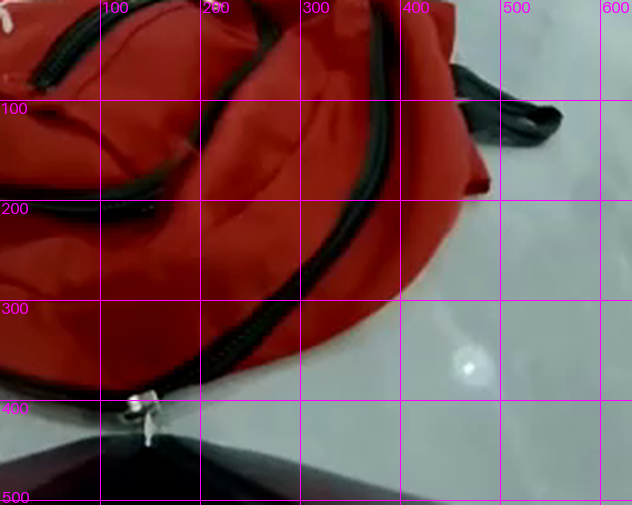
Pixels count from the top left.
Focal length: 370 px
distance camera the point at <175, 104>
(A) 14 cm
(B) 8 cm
A
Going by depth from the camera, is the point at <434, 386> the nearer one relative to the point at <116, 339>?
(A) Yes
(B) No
B
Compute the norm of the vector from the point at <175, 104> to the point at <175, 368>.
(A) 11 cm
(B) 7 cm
A
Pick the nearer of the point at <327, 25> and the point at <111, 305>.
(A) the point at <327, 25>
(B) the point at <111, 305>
B
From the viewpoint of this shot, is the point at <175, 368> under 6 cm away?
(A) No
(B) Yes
A
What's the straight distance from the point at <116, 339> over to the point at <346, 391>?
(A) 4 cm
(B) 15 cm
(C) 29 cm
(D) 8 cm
D
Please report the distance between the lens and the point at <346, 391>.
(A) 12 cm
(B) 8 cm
A
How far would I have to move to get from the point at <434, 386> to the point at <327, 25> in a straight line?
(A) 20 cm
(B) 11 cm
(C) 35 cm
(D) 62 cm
A
